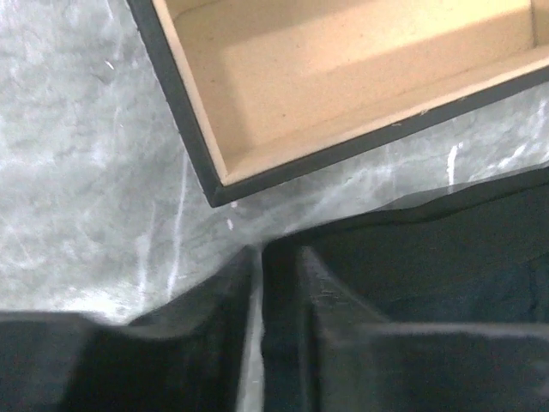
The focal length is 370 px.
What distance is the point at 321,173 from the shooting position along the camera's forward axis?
0.164 meters

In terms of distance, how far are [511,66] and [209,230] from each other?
0.132 m

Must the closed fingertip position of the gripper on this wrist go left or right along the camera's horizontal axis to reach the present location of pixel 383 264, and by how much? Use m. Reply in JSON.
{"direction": "right", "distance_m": 0.052}

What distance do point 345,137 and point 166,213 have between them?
0.081 meters

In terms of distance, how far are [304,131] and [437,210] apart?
8.2 cm

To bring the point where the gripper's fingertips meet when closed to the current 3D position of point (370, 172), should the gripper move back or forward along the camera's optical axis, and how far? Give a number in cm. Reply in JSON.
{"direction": "forward", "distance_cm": 2.0}

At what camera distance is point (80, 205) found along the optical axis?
5.73 inches

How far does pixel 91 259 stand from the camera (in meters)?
0.151

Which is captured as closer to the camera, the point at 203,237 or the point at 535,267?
the point at 203,237

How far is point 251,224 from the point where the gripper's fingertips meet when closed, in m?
0.020

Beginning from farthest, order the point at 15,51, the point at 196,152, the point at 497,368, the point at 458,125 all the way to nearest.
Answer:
the point at 458,125 > the point at 15,51 > the point at 196,152 > the point at 497,368

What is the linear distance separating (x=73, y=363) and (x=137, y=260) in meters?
0.124

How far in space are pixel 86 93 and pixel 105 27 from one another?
25 mm

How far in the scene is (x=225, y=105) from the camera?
145 mm

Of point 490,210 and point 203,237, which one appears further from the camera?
point 490,210

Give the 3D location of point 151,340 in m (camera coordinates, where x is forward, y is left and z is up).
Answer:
(0.046, 0.015, -0.017)

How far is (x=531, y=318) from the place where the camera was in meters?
0.202

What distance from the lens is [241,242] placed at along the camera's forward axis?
0.163 m

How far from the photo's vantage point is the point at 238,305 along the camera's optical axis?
114 millimetres

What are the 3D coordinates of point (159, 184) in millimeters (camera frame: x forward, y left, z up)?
(150, 46, 9)

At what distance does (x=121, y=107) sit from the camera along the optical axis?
141 millimetres

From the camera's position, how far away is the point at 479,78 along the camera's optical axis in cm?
12.8

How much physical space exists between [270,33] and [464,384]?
14.0cm

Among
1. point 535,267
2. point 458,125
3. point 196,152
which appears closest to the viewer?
point 196,152

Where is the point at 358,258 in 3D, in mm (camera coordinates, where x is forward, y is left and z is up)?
(174, -40, -25)

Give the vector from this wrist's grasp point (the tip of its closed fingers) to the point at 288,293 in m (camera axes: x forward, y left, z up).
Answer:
(0.020, -0.006, -0.021)

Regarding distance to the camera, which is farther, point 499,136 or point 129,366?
point 499,136
